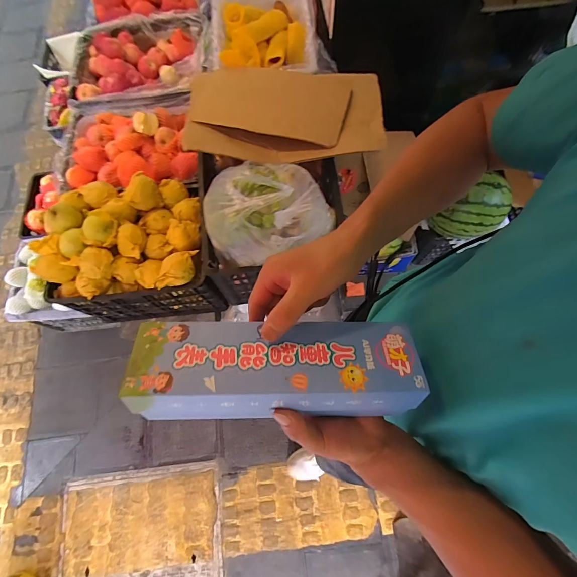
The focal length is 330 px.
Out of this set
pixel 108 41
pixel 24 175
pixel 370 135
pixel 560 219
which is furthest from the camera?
pixel 24 175

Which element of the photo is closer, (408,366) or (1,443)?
(408,366)

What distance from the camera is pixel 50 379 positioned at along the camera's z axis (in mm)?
1509

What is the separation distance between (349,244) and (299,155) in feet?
1.94

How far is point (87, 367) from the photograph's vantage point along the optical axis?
1512 millimetres

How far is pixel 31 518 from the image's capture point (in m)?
1.33

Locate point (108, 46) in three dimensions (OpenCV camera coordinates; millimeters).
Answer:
(-702, -941, 1282)

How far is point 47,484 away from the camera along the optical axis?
1366 millimetres

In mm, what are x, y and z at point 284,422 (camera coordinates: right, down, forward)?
(-3, 120, 295)

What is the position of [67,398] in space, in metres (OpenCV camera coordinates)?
(-0.993, 0.496, 1.479)

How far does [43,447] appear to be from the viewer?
142.2 centimetres

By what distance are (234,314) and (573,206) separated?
1.13 m

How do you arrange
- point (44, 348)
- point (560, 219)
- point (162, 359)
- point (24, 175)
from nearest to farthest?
1. point (560, 219)
2. point (162, 359)
3. point (44, 348)
4. point (24, 175)

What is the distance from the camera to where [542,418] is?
22.2 cm

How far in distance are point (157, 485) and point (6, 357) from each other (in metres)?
0.97

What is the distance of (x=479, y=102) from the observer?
14.17 inches

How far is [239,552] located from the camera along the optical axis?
125.5 centimetres

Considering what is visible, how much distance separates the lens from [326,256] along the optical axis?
0.985 feet

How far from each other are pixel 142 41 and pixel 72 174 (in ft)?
2.19

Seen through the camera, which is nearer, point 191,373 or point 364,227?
point 191,373

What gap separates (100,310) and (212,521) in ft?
3.06

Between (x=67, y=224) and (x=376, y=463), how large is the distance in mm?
998

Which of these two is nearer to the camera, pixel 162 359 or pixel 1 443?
pixel 162 359
